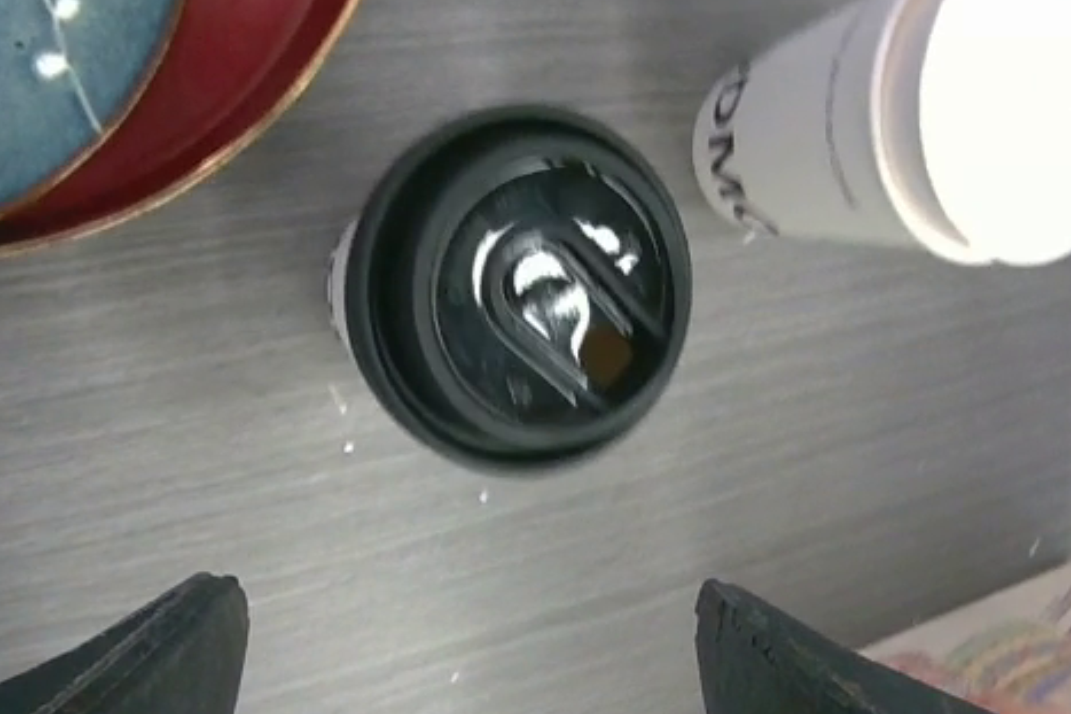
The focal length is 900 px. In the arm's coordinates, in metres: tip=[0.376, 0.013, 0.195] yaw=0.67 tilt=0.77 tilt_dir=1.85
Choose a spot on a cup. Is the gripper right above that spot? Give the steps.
Cup: at (510, 276)
Where the gripper would land: (297, 447)
Offset right in the picture ~ 0.030 m
Offset up in the picture ~ 0.054 m
Picture right, in the arm's axes = (cos(yaw), sin(yaw)) = (cos(0.67), sin(0.67)) = (0.784, 0.621)
Picture up, in the arm's axes = (-sin(yaw), cos(yaw)) = (-0.621, 0.784)
Move = offset right * picture right + offset up * picture up = 0.030 * (0.784, 0.621) + 0.054 * (-0.621, 0.784) = (-0.010, 0.061) m
New position = tip + move = (0.376, 0.013) + (-0.010, 0.061) = (0.366, 0.074) m
Length of the move = sqrt((-0.010)**2 + 0.061**2) = 0.062 m
Lined up (within 0.02 m)? 0.062 >= 0.02, so no
